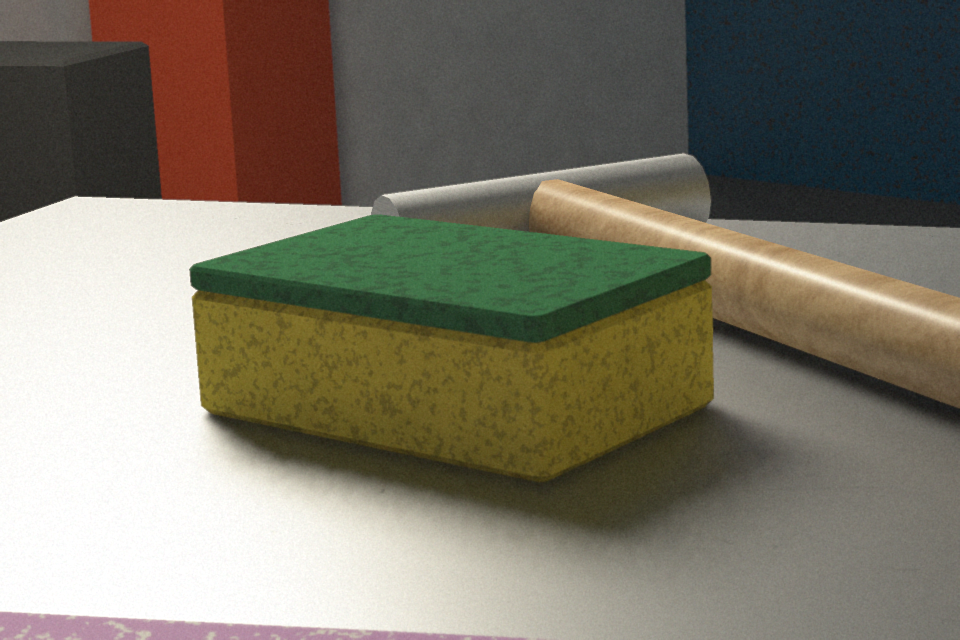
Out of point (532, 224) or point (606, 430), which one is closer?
point (606, 430)

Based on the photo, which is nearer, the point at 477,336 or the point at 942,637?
the point at 942,637

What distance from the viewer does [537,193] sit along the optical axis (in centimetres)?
64.7

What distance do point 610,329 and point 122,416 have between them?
0.432 feet

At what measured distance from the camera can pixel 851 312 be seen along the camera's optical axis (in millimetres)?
501

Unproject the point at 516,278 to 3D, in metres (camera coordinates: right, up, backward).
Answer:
(0.008, 0.009, -0.471)

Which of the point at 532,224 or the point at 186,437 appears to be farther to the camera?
the point at 532,224

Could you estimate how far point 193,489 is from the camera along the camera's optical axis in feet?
1.490

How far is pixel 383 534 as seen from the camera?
421mm

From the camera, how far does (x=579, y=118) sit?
4.226 metres

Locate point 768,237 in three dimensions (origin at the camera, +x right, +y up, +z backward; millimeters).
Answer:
(95, 27, -676)

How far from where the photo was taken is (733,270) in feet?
1.794

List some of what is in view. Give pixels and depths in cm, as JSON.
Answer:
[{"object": "sponge", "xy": [457, 340], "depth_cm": 45.1}]

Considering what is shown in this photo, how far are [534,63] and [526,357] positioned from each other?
370.7 centimetres

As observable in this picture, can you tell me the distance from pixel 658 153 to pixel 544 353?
4.015m

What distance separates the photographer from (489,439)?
451 millimetres

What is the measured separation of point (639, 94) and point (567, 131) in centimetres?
23.2

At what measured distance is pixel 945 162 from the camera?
403.3 cm
